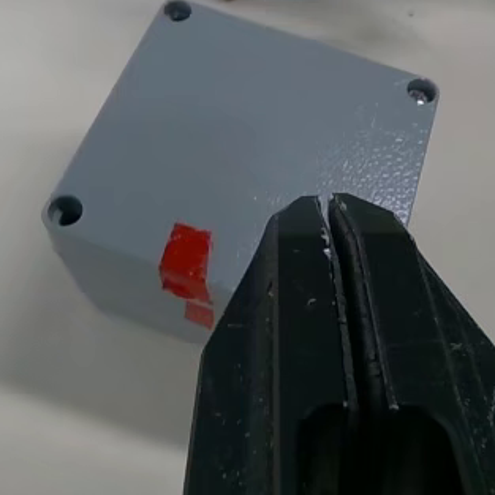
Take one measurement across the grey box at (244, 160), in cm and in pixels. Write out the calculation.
Actual size ≈ 8.3 cm
Edge pixels: (185, 338), (286, 34)
Size in the image = sqrt((286 - 185)^2 + (338 - 34)^2) = 320 px
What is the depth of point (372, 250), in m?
0.07
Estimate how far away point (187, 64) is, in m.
0.15
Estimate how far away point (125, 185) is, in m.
0.14
